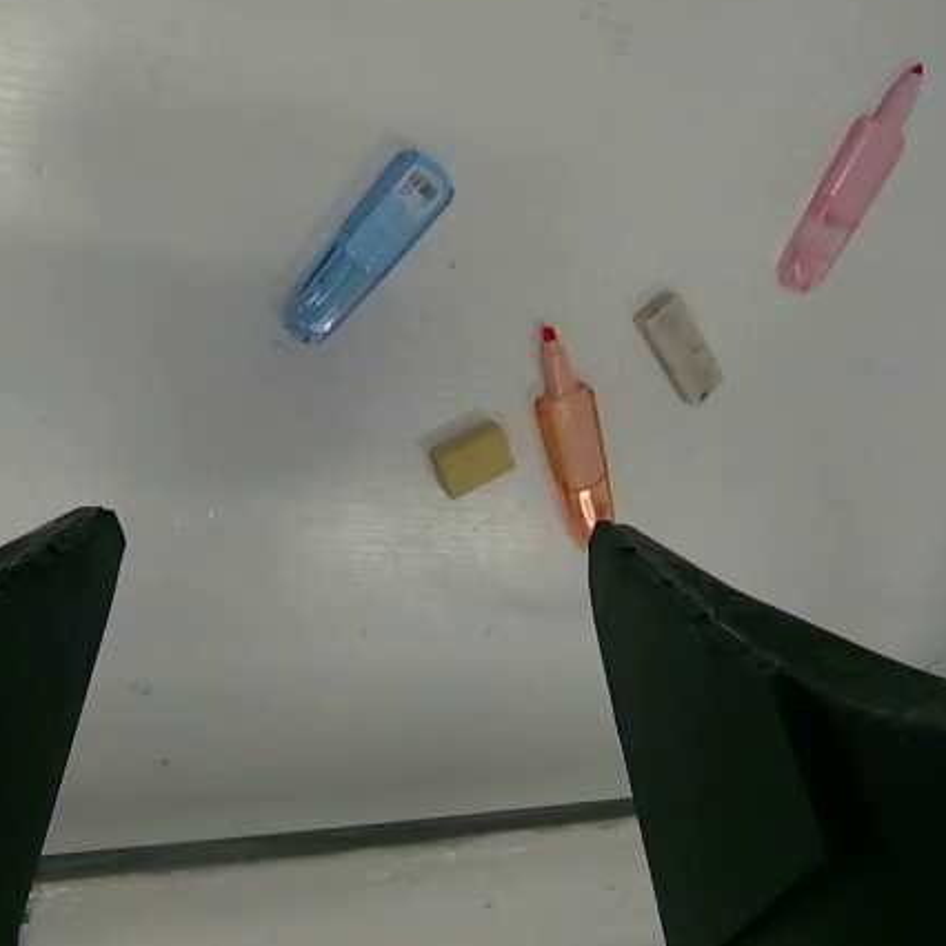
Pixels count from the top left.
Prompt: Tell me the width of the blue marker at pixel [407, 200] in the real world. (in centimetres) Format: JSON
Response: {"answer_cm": 2.4}

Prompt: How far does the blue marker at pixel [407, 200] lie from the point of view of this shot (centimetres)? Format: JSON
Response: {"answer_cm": 33.1}

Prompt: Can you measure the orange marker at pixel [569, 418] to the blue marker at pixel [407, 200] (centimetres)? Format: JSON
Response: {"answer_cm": 12.3}

